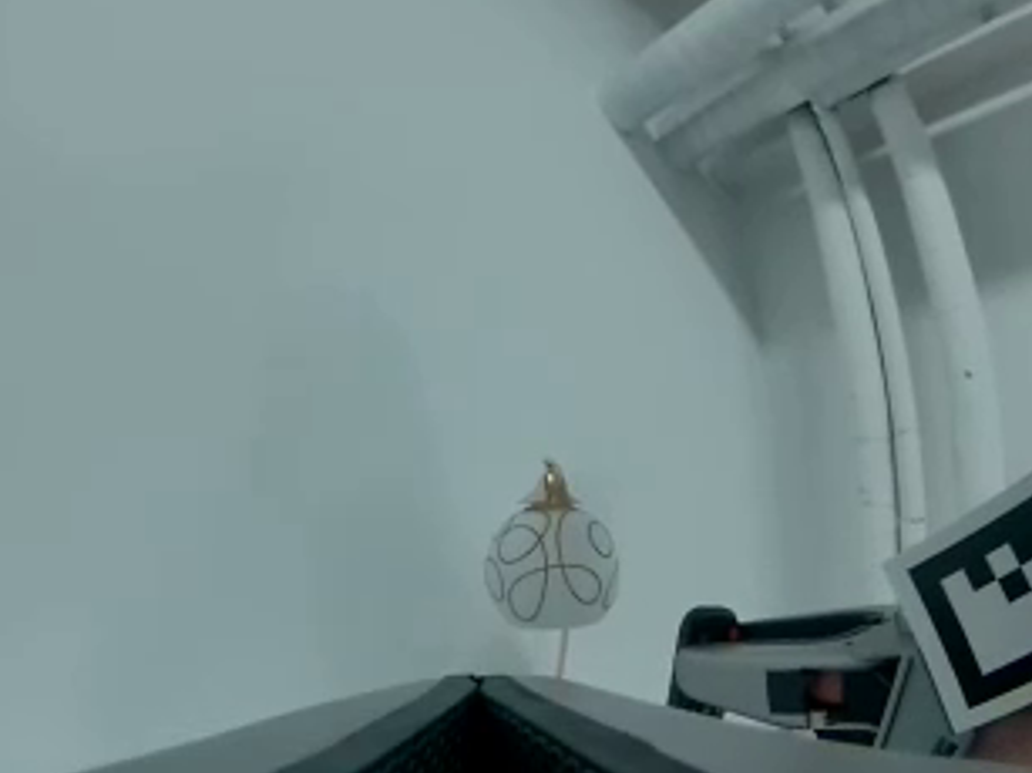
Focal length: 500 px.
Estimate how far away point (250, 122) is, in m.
0.576
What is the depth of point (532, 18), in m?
0.933
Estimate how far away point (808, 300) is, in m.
1.134
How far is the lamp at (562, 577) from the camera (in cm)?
46.3
